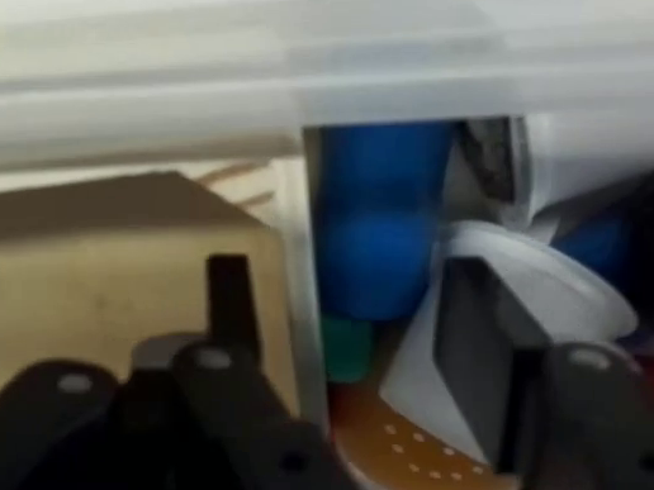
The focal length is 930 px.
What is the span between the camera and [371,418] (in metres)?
0.27

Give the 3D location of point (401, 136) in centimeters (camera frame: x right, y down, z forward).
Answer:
(1.6, -2.5, 21.7)

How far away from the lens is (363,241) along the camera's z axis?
0.23 m

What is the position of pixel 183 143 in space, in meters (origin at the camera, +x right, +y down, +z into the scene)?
(-0.022, -0.015, 0.138)

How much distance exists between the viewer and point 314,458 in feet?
0.33

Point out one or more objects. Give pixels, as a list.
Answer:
- clear plastic container (69, 86)

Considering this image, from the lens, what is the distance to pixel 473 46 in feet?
0.66

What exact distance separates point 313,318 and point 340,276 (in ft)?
0.24

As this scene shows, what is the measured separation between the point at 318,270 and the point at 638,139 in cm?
7.7

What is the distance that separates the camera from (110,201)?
19.4 cm

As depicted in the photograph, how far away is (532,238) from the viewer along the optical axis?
0.738 ft

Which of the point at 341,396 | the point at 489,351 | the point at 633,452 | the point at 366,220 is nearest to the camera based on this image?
the point at 633,452

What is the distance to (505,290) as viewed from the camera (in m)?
0.16

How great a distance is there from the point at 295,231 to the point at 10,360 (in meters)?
0.10

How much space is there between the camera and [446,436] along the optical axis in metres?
0.23

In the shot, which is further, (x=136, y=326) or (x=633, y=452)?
(x=136, y=326)

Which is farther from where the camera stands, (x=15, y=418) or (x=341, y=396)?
(x=341, y=396)

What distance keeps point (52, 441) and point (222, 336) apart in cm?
3.7
